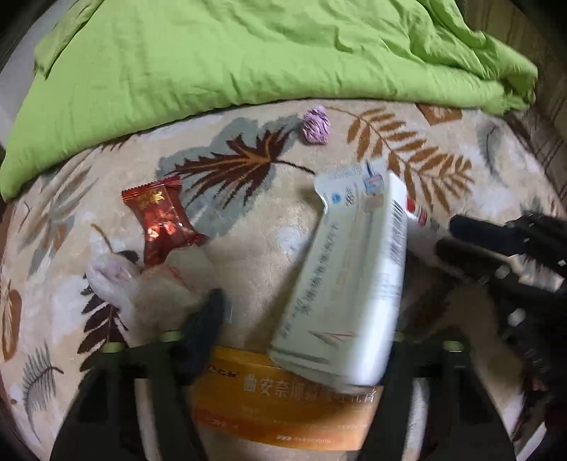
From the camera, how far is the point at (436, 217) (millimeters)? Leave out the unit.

148

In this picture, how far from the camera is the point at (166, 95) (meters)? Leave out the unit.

0.183

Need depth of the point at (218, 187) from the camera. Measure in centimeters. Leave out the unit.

16.7

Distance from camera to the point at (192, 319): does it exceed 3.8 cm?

Yes

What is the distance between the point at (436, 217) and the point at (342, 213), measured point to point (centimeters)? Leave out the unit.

9.6

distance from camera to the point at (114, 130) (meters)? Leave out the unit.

0.192

